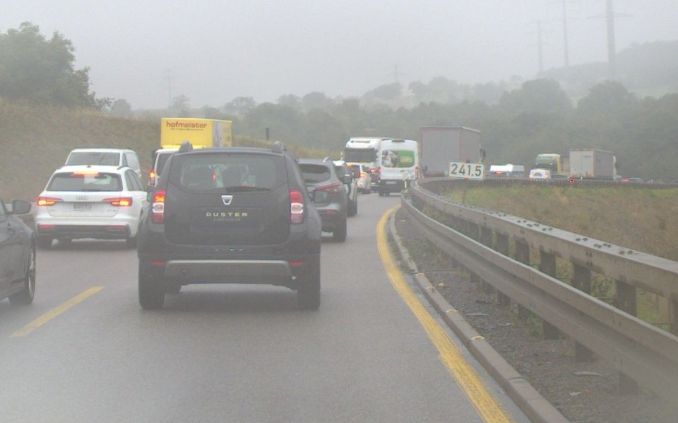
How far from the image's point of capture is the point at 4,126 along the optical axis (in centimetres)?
1709

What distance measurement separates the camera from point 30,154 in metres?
17.2

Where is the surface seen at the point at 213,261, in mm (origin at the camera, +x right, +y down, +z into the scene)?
(-1183, 473, 20062)

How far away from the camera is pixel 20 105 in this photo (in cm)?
1709

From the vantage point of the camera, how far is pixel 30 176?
1711cm

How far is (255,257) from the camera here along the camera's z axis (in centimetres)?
1997

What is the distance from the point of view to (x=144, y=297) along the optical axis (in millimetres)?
19991

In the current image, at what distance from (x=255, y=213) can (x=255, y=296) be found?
2.60 ft

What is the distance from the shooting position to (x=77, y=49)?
1722 centimetres

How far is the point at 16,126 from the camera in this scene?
1718 centimetres

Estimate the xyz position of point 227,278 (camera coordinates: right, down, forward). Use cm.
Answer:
(-106, 63, 2016)

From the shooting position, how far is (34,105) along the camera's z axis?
1709cm

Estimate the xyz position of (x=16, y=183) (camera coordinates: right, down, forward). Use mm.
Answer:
(-2615, -227, 17181)
